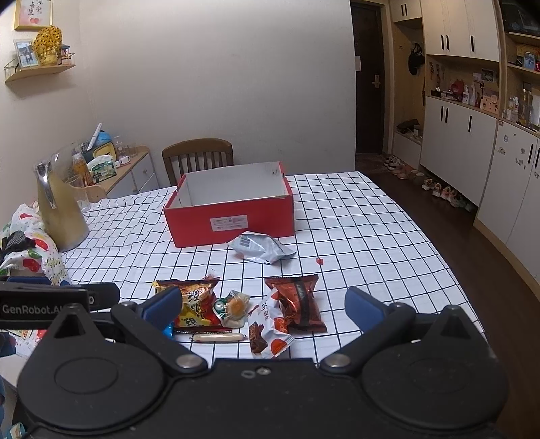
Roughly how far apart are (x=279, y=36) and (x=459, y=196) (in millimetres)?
2137

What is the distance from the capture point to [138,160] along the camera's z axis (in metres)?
1.211

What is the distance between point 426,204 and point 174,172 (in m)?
2.179

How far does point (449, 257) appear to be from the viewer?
4.669 feet

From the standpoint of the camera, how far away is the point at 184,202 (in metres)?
0.660

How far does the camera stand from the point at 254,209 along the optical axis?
1.708 ft

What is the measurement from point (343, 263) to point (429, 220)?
1848 mm

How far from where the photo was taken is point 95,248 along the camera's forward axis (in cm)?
60.1

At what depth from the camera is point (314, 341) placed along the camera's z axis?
34.8 cm

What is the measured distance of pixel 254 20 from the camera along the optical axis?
100.5 cm

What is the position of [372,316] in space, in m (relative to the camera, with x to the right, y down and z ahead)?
(0.048, 0.038, 0.099)

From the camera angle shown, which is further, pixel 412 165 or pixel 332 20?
pixel 412 165

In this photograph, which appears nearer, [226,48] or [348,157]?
[226,48]

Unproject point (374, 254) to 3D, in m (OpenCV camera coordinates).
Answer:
(0.231, 0.050, 0.491)

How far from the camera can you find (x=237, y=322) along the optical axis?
0.380m

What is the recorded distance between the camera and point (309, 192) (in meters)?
0.740

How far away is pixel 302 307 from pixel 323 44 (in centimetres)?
140.6

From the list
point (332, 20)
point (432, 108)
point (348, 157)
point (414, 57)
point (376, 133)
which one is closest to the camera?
point (332, 20)

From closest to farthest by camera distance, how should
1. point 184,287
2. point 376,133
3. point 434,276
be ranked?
point 184,287 < point 434,276 < point 376,133

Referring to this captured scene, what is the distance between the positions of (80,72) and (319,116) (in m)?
1.506

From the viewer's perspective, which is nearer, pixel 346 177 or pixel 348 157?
pixel 346 177

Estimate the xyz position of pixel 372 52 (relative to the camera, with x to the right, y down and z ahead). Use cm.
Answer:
(135.7, -223.2, 235.1)

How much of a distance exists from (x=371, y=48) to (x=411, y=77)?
24.51 inches
